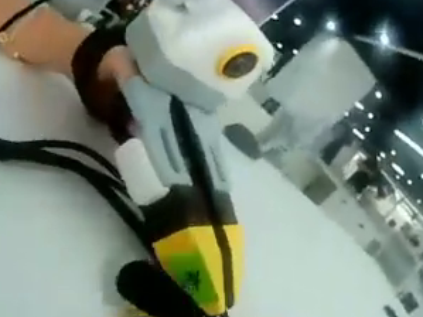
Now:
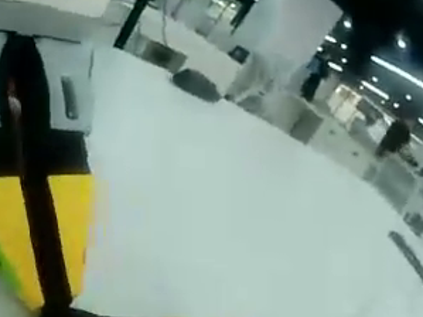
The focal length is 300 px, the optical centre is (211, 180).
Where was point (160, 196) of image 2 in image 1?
hidden
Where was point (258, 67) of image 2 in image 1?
[285, 121]
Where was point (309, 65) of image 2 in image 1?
[333, 129]
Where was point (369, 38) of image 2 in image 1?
[395, 111]
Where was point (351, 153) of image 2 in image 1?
[358, 224]
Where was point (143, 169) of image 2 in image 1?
hidden
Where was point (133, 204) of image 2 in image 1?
hidden
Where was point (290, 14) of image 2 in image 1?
[326, 75]
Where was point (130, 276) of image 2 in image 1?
hidden
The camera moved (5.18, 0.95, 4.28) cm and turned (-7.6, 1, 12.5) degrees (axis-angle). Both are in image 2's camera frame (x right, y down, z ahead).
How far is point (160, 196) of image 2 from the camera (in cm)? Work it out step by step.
Match in image 1: hidden, so can't triangulate
Depth by eye ≈ 20.9 cm
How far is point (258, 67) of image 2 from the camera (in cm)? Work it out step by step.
Match in image 1: (285, 121)
Lens distortion: too large to triangulate
Depth by eye ≈ 419.5 cm
